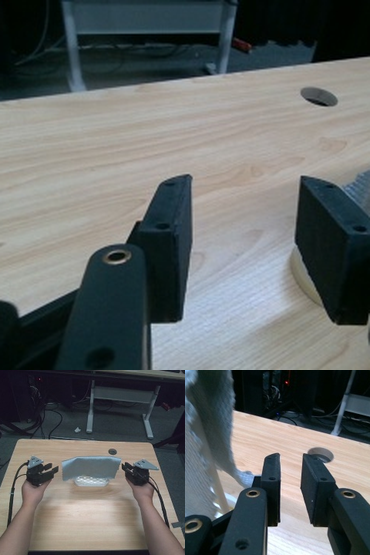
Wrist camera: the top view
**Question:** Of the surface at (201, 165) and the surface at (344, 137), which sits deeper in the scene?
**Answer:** The surface at (344, 137).

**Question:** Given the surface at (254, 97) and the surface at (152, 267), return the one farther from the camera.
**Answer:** The surface at (254, 97).

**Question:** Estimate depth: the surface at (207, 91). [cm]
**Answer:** 39.5 centimeters.

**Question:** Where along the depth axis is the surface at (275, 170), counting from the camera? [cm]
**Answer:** 30.3 centimeters.

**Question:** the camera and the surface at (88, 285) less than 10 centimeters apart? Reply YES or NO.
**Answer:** YES.

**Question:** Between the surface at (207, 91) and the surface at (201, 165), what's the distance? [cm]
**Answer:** 13.5 centimeters.

